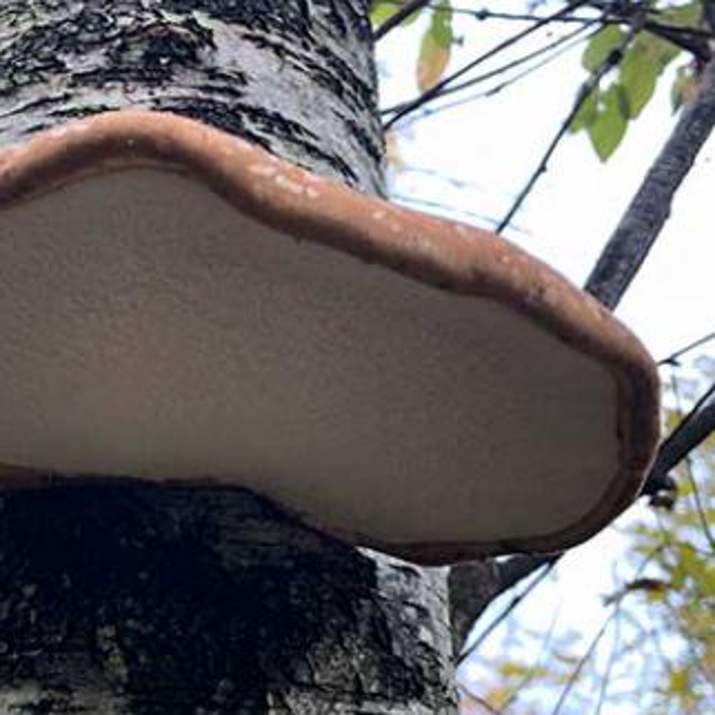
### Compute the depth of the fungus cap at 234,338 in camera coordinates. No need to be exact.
474 mm

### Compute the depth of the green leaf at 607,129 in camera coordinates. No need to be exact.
933 mm

